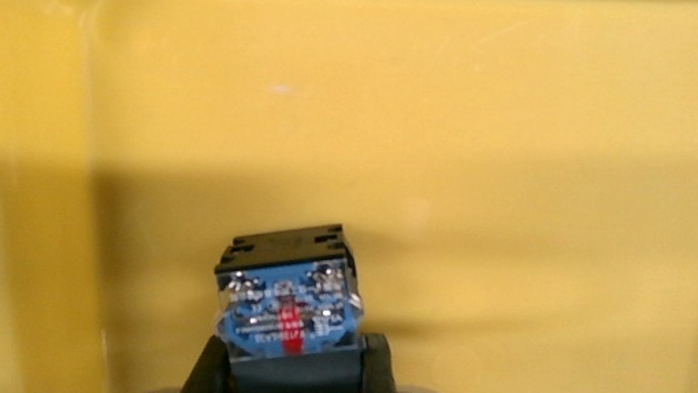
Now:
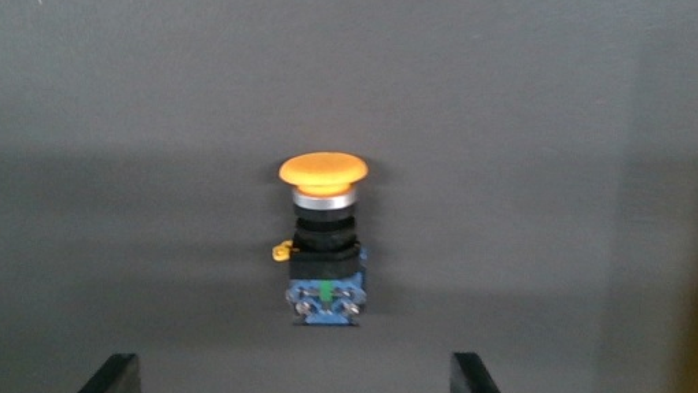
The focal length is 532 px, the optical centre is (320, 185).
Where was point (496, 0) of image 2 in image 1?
out of view
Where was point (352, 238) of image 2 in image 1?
out of view
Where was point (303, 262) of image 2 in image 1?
out of view
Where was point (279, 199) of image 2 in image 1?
out of view
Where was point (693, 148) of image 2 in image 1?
out of view
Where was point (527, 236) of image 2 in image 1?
out of view
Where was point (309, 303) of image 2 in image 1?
out of view
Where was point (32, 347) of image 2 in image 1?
out of view
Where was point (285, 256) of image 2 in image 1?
out of view
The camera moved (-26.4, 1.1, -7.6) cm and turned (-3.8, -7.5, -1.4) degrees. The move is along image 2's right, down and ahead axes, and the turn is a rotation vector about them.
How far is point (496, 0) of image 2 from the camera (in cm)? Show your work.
Same point in image 1: out of view, so can't triangulate
Depth ≈ 23.2 cm
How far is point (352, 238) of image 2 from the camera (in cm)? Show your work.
Same point in image 1: out of view, so can't triangulate
Depth ≈ 25.0 cm
